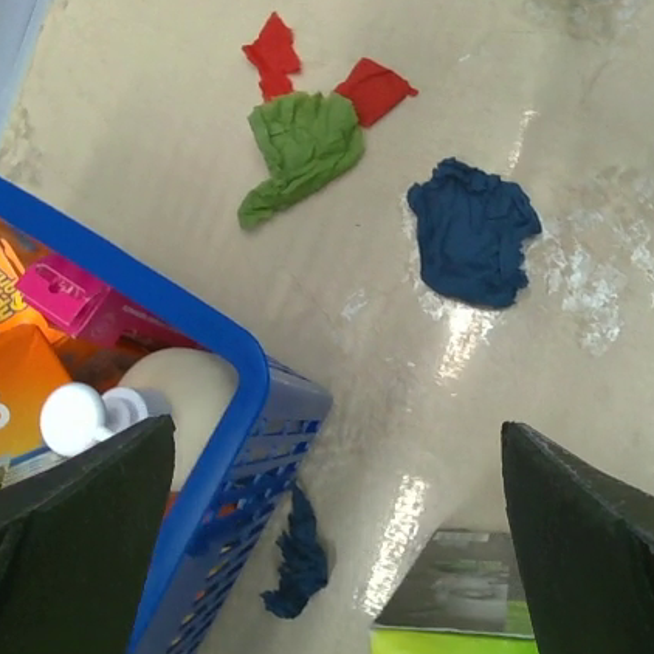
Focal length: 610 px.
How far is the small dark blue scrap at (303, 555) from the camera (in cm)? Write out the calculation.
Physical size ≈ 6.7 cm
Endpoints: (286, 619), (315, 514)
Size in the image = √((315 − 286)² + (619 − 514)²) = 109 px
Depth = focal length × physical size ÷ size in the image = 610 × 6.7 ÷ 109 = 37.5 cm
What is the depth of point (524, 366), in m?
0.393
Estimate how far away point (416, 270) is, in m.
0.418
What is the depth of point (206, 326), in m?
0.230
